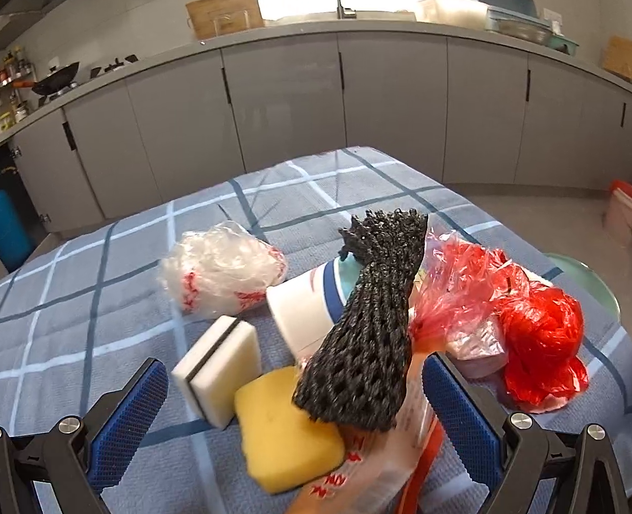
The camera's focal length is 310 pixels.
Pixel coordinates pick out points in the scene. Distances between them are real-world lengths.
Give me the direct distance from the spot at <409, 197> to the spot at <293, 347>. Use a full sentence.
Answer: The direct distance between the spot at <409, 197> and the spot at <293, 347> works out to 0.293 m.
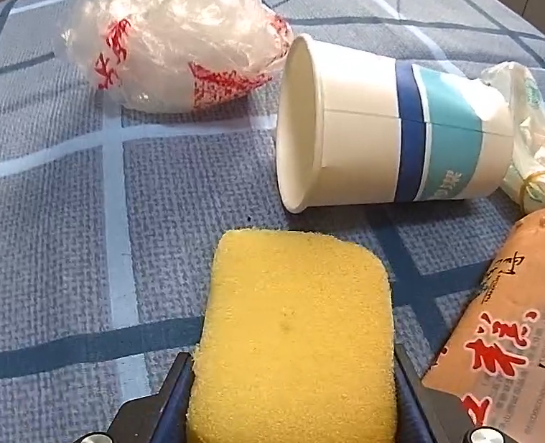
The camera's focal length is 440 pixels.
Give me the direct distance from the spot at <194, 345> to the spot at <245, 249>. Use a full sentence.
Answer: The direct distance between the spot at <194, 345> and the spot at <245, 249> works out to 0.038 m.
